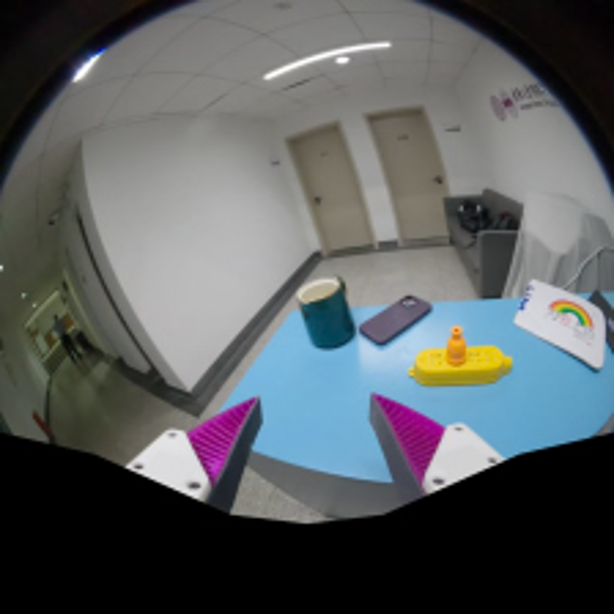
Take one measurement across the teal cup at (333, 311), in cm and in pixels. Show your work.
Real size ≈ 9.1 cm
Opposite edges: (304, 319), (350, 307)
Size in the image = sqrt((350 - 304)^2 + (319 - 307)^2) = 48 px
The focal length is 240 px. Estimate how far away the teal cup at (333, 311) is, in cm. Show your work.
Depth = focal length * real size / size in the image = 240 * 9.1 / 48 = 45.5 cm
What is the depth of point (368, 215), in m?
3.378
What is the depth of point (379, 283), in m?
2.617
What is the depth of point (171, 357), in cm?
159.2
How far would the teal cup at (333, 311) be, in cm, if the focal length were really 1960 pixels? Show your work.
Depth = focal length * real size / size in the image = 1960 * 9.1 / 48 = 371.6 cm
